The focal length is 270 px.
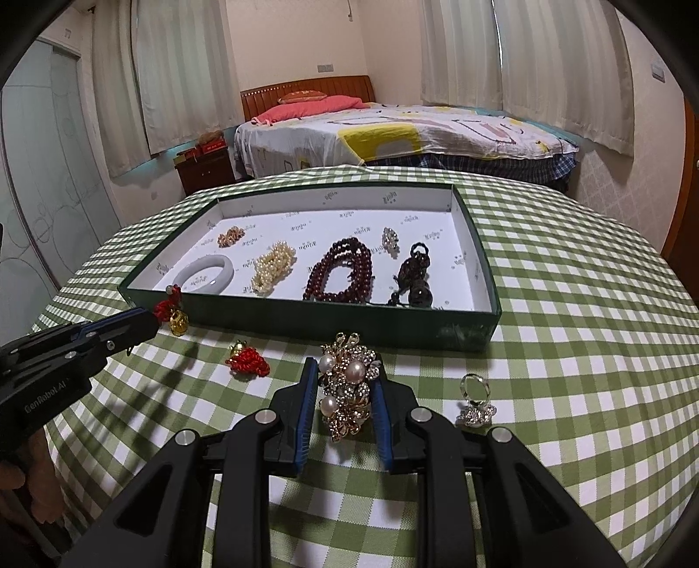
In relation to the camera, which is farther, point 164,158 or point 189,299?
point 164,158

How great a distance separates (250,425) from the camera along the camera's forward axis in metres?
0.071

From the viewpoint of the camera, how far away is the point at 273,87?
183.5cm

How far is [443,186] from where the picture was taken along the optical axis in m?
0.273

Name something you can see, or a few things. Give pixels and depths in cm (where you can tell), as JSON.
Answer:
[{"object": "green checked tablecloth", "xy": [589, 349]}, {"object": "tray", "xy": [437, 336], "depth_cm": 14.5}]

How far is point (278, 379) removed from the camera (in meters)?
0.154

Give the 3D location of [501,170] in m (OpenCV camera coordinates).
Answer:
(0.564, -0.454, 0.736)

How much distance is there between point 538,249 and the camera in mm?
219

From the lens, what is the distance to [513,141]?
2.459ft

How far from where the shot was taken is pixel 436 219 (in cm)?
27.7

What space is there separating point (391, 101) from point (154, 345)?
2.825 m

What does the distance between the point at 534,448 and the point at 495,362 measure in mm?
60

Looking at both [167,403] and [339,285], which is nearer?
[167,403]

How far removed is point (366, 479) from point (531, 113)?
1.810 meters

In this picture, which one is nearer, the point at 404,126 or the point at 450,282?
the point at 450,282

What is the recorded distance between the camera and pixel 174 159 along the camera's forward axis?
5.282ft

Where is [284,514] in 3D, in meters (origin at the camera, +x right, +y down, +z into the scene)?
(-0.026, 0.101, 0.094)

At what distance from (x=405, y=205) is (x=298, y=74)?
8.695 ft
